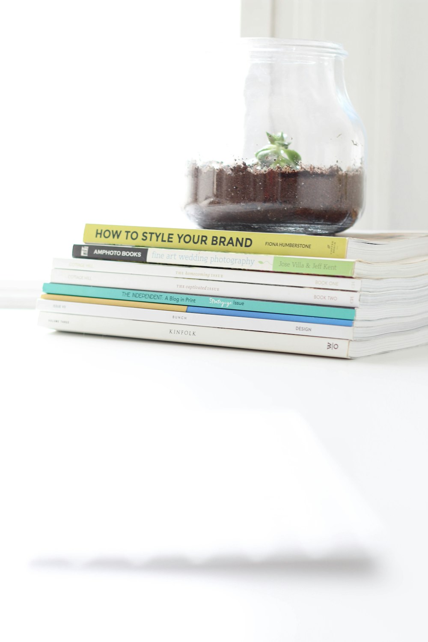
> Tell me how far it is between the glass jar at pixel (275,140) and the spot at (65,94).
Approx. 0.400 meters.
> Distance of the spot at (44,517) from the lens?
Approx. 0.542 meters.
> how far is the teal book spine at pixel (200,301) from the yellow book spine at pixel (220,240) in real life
Approx. 0.057 meters.
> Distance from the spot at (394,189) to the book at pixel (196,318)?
Approx. 0.397 meters.
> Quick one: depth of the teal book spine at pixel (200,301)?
Approx. 0.878 meters.
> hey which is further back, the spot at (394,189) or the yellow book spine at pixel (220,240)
The spot at (394,189).
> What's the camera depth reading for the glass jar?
Approx. 0.891 meters.
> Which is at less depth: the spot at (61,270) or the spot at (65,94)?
The spot at (61,270).
